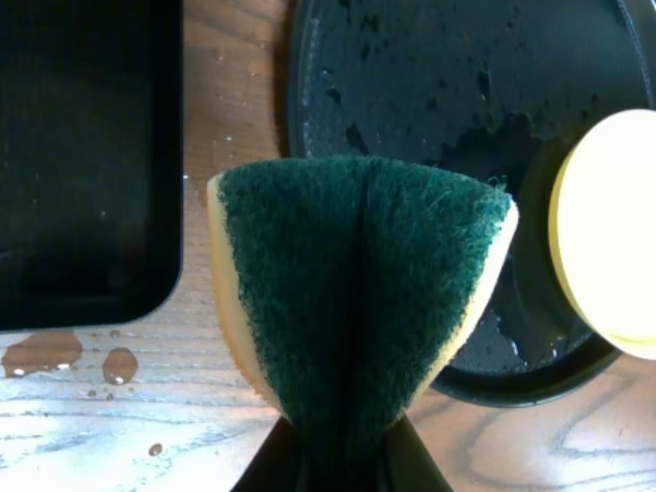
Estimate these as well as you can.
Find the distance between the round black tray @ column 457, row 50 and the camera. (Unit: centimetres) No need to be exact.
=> About 31 cm from the camera.
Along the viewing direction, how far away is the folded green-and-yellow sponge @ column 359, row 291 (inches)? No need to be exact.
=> It's roughly 3 in from the lens.
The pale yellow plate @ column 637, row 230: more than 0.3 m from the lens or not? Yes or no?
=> yes
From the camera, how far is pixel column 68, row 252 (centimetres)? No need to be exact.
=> Estimated at 21 cm.
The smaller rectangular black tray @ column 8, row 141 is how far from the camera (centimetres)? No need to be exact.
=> It's roughly 20 cm from the lens.
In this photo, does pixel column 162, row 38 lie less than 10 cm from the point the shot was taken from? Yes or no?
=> no
